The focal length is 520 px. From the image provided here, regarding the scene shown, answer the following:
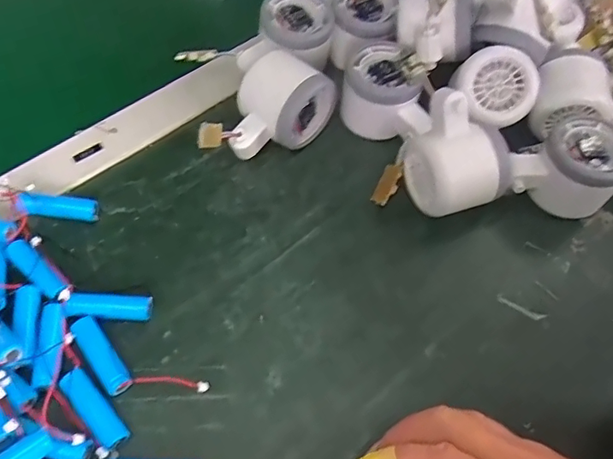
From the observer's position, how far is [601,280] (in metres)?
0.361

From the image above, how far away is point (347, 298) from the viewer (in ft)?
1.137

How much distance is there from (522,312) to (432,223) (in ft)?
0.278

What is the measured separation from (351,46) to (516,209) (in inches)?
7.23

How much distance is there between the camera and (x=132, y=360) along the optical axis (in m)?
0.319

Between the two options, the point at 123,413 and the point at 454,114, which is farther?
the point at 454,114

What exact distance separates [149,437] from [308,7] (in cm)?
33.5

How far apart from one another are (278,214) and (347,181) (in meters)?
0.058

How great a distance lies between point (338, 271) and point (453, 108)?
0.132 m

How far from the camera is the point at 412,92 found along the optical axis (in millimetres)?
377

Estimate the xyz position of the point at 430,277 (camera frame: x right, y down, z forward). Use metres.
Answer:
(0.085, 0.033, 0.355)

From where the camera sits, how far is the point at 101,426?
289 mm

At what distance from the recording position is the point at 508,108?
1.241ft

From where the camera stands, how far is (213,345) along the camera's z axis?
32.6cm

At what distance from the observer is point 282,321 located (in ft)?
1.106

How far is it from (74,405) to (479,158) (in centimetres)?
29.1

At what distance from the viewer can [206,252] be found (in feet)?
1.178

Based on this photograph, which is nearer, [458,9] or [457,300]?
[457,300]

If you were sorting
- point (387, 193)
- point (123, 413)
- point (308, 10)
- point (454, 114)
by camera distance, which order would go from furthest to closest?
point (308, 10), point (387, 193), point (454, 114), point (123, 413)

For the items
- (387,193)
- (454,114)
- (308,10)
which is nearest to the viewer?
(454,114)

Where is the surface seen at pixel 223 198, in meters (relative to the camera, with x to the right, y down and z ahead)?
(-0.062, -0.023, 0.385)

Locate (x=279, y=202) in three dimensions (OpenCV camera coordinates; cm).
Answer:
(-2.0, -2.0, 38.3)

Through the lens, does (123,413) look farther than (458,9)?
No
